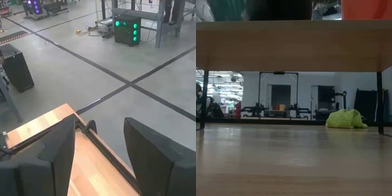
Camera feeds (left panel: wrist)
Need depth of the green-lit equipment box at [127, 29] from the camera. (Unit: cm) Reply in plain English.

From the lens, the green-lit equipment box at [127, 29] is about 343.1 cm away.

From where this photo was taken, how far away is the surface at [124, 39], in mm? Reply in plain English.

Relative to the camera, the surface at [124, 39] sits at a depth of 3598 mm.

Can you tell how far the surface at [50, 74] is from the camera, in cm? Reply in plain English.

The distance from the camera to the surface at [50, 74] is 303.7 cm.

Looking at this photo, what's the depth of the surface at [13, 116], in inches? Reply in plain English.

The surface at [13, 116] appears at a camera distance of 87.0 in.

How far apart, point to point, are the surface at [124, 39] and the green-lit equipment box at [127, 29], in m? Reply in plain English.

The distance of the surface at [124, 39] from the green-lit equipment box at [127, 29] is about 0.223 m.

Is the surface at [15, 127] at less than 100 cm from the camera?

No

